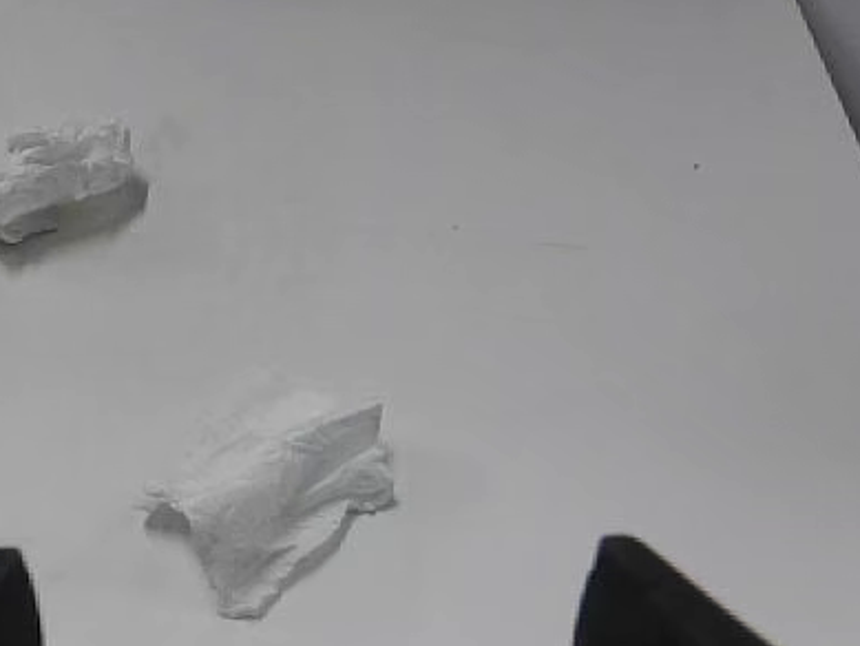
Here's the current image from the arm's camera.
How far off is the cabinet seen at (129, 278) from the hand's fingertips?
The camera can't see the cabinet from here.
